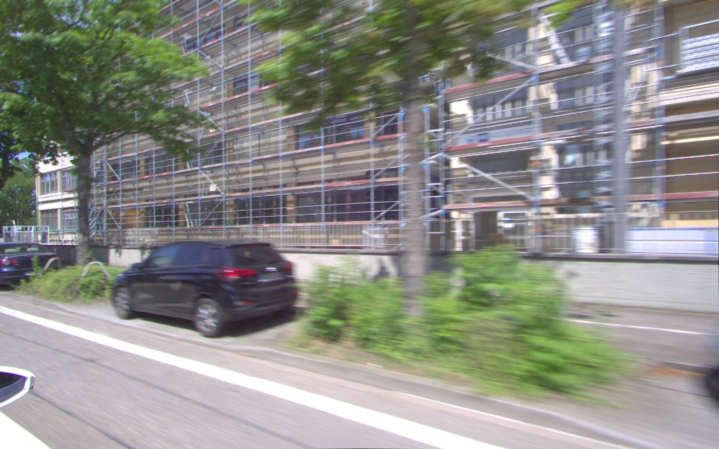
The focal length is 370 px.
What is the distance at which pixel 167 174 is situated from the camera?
28.0 m

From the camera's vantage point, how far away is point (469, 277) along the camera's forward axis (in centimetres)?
406

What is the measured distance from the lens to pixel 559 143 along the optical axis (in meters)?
11.9

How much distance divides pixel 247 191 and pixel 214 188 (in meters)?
3.18

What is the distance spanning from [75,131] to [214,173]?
17099 mm

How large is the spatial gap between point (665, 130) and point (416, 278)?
34.0 feet

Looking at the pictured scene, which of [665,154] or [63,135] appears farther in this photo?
[665,154]

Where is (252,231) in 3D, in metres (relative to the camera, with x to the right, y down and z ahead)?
(-7.32, 0.01, 24.99)

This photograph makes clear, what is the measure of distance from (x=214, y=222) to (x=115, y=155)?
1672 centimetres

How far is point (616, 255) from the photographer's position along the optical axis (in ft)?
24.4

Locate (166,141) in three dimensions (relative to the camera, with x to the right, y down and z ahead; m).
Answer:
(-5.64, -2.52, 10.73)

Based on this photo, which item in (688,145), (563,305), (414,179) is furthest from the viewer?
(688,145)

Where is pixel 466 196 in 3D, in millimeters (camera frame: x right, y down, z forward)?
(4077, -1265, 14021)

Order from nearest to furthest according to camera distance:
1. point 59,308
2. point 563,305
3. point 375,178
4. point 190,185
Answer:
1. point 563,305
2. point 59,308
3. point 375,178
4. point 190,185

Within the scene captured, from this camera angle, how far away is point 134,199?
33682mm

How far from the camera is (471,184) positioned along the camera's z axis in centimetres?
1394

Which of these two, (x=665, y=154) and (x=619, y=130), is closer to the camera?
(x=619, y=130)

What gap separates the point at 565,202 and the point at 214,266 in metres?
10.2

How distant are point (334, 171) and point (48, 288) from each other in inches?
559

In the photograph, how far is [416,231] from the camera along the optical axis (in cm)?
476

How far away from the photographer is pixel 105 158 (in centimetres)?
3248

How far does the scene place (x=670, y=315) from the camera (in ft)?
20.7
